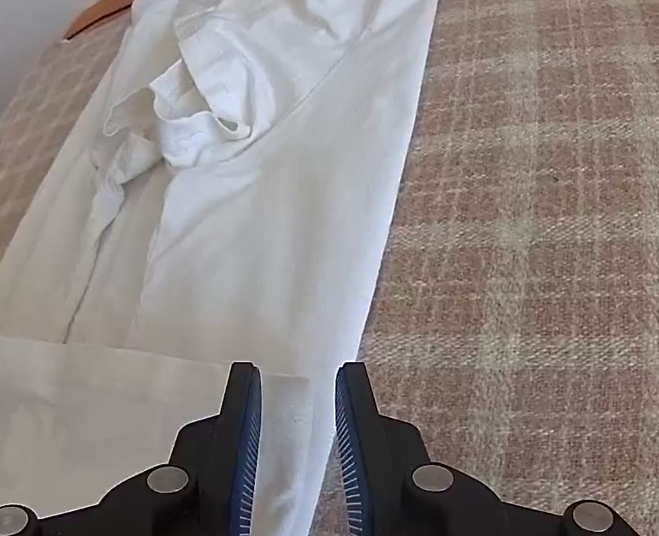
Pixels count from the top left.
Give me the direct distance from pixel (139,360) to pixel (72,406). (in cm) Format: JSON
=> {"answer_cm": 4.3}
pixel (139,360) or pixel (646,382) nearer to camera
Format: JSON
=> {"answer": "pixel (646,382)"}
At what distance from the camera does pixel (92,437) appear? (in cm) Format: JSON
=> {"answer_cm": 17.5}
